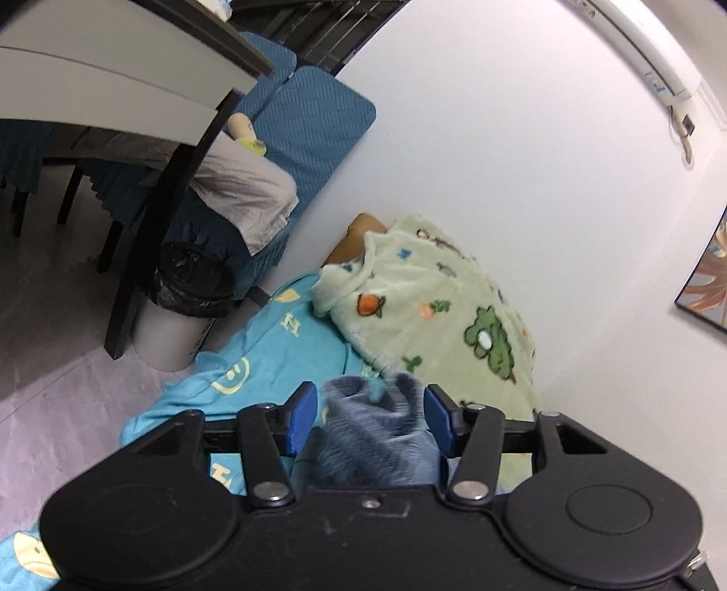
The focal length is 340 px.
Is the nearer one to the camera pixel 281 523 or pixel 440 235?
pixel 281 523

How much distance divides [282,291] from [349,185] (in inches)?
22.29

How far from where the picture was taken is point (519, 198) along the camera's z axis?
1.08 m

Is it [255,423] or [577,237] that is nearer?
[255,423]

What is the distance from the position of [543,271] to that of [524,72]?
0.77 metres

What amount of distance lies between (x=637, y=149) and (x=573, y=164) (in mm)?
364

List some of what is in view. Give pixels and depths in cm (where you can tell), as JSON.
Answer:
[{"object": "black bag", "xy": [191, 290], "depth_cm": 64.8}, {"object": "light blue sheet", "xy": [273, 359], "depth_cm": 45.3}, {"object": "green fleece blanket", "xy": [436, 308], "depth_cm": 69.1}, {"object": "denim", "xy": [373, 432]}, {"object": "white wall", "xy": [500, 158], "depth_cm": 103.8}, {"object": "dark table leg", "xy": [150, 236], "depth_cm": 53.2}]

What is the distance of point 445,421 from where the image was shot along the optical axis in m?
0.11

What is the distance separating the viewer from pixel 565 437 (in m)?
0.08

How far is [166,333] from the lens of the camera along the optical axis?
0.66m

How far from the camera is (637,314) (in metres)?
1.04

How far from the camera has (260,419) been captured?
9.2cm

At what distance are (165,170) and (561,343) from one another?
1431 mm

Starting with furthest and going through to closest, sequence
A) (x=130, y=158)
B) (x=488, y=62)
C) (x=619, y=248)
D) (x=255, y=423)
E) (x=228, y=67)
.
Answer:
(x=619, y=248) > (x=488, y=62) > (x=130, y=158) > (x=228, y=67) > (x=255, y=423)

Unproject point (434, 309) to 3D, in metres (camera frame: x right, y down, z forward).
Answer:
(0.127, -0.004, 0.686)

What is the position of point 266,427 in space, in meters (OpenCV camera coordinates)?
(-0.029, 0.032, 0.088)

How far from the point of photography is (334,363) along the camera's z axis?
1.831 feet

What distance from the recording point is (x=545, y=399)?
4.199 ft
